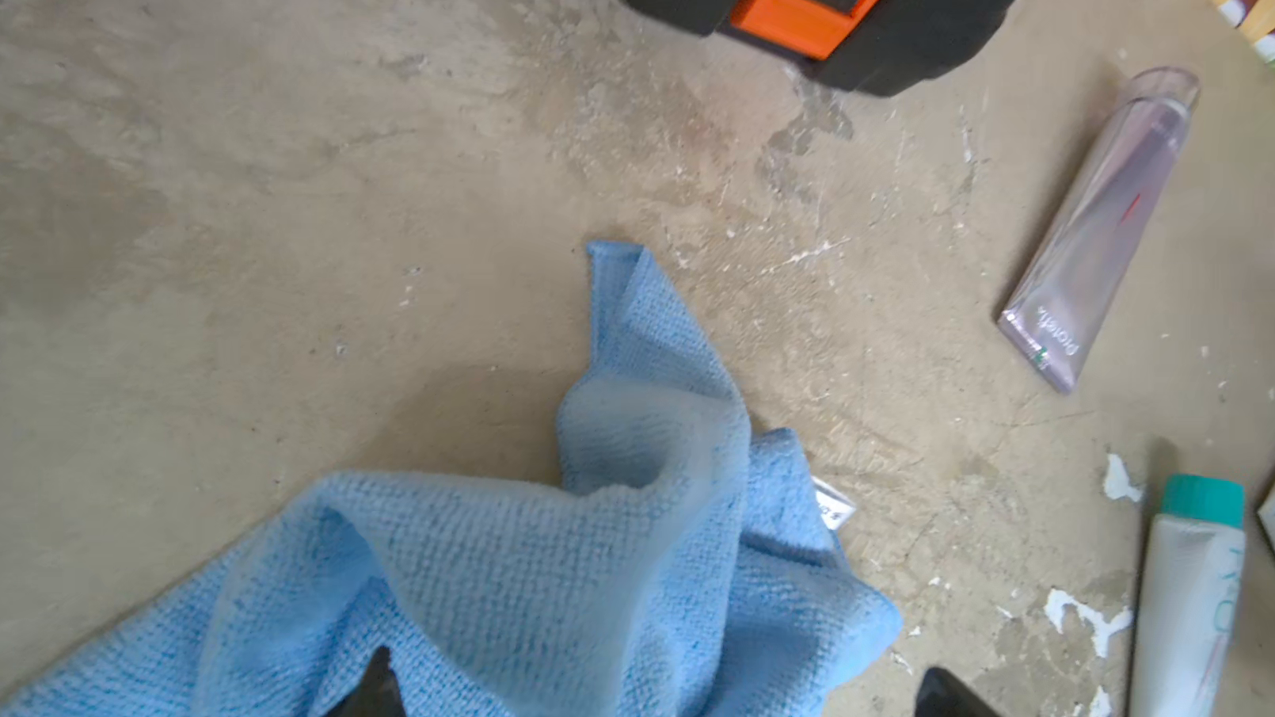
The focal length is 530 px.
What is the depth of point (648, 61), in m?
0.190
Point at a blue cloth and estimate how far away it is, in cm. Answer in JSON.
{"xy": [626, 625], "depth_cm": 10.6}
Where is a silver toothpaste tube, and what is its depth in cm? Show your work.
Pixel: (1059, 302)
Edge pixels: (1031, 363), (1164, 67)
Apparent size = sqrt((1164 - 1031)^2 + (363 - 67)^2) = 325 px
Real size: about 16.1 cm
Depth = focal length * real size / apparent size = 530 * 16.1 / 325 = 26.3 cm
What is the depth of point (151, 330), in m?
0.133
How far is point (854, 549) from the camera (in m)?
0.201
